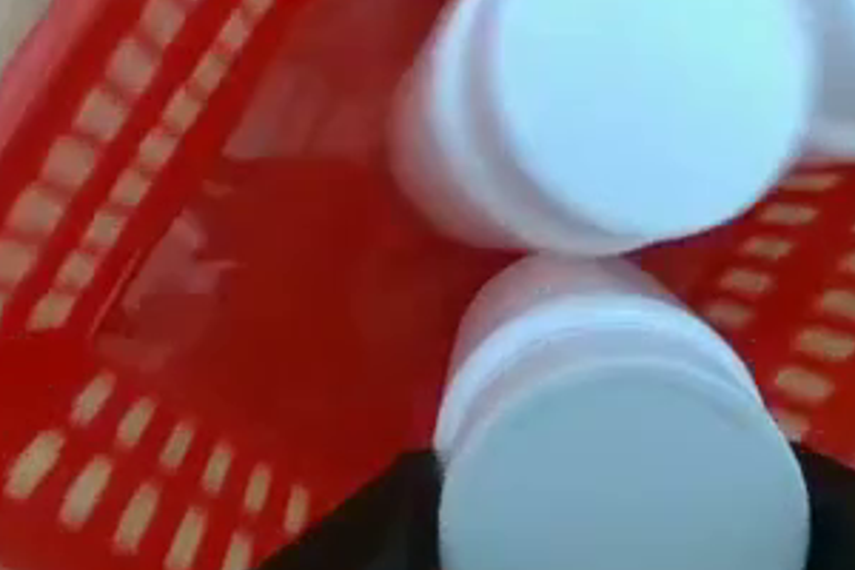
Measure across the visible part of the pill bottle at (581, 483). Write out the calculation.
Physical span ≈ 3.5 cm
Endpoints: (443, 483), (802, 483)
Apparent span = 802 − 443 = 359 px
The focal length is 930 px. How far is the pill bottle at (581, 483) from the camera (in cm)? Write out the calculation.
Depth = focal length × physical span ÷ apparent span = 930 × 3.5 ÷ 359 = 9.1 cm
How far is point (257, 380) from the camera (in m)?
0.158
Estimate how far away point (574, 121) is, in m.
0.092
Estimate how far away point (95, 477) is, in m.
0.119
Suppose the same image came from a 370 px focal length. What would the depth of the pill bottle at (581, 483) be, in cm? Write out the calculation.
Depth = focal length × physical span ÷ apparent span = 370 × 3.5 ÷ 359 = 3.6 cm
